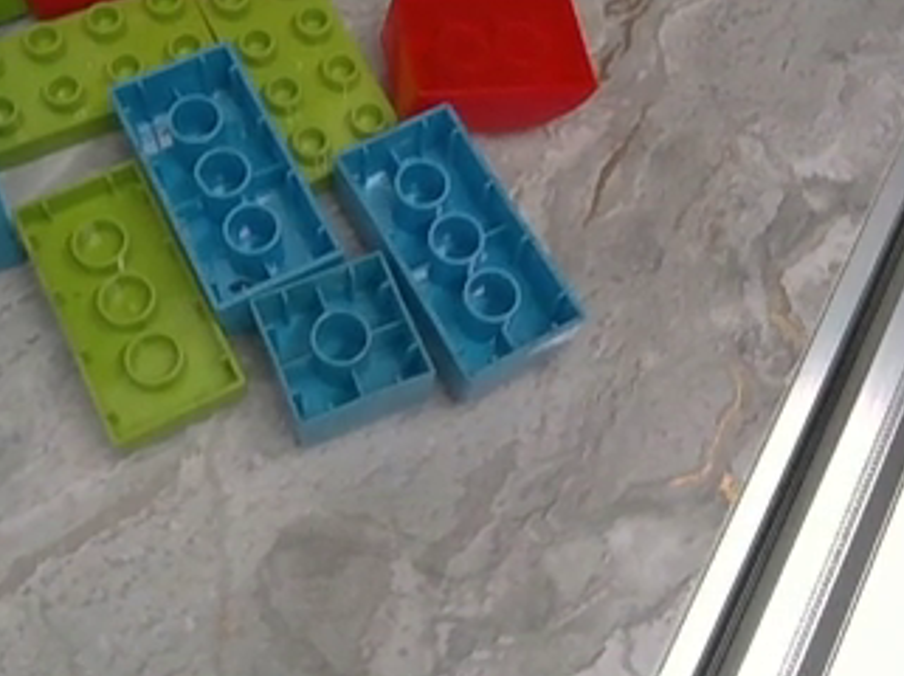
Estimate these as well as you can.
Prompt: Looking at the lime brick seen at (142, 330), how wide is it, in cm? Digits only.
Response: 3.1

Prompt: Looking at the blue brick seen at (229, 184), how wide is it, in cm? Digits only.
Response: 3.2

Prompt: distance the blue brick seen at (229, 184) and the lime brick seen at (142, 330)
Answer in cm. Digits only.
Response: 4.0

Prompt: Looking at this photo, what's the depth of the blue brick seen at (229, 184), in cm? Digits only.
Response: 26.4

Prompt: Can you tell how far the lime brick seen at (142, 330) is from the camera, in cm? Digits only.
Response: 25.4

